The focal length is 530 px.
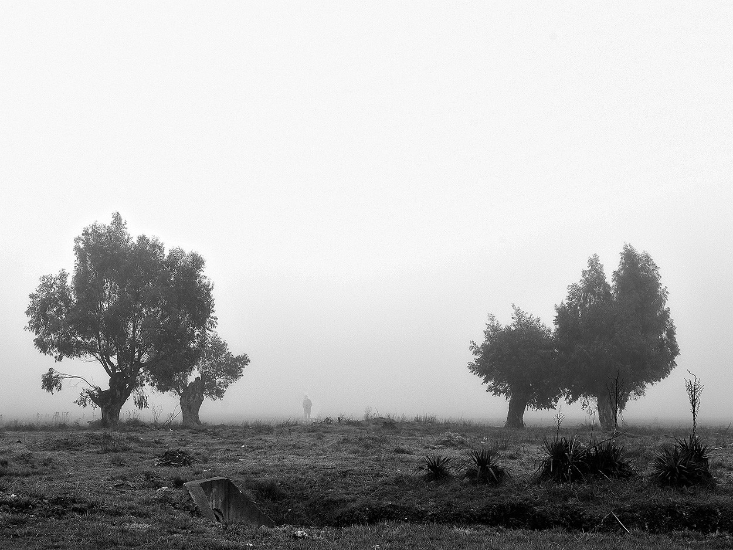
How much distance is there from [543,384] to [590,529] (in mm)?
30538

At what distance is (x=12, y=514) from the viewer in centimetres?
984

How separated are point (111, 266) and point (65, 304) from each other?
11.8 ft

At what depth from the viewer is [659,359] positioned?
3672cm

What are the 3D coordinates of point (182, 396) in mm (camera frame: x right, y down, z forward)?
(-14632, 9685, 41938)

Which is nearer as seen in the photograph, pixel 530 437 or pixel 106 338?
pixel 530 437

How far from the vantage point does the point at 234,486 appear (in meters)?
12.8

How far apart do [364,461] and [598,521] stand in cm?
833

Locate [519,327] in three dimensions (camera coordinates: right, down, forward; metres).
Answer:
(11.68, 4.00, 40.12)

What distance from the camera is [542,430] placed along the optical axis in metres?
33.2

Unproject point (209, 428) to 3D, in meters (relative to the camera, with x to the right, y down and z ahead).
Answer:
(-9.62, 9.37, 32.19)

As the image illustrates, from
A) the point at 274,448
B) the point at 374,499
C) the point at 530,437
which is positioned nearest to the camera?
the point at 374,499

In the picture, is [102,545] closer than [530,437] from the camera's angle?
Yes

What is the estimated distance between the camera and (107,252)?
34.8 m

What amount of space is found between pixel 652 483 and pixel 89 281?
3323 centimetres

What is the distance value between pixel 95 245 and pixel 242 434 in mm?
16898

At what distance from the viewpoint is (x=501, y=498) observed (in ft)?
38.0

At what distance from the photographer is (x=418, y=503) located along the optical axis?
1195cm

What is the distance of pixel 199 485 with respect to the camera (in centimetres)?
1203

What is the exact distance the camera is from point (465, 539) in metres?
9.27

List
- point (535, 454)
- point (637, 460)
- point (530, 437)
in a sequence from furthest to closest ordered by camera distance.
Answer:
point (530, 437)
point (535, 454)
point (637, 460)

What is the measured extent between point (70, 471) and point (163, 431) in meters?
14.8
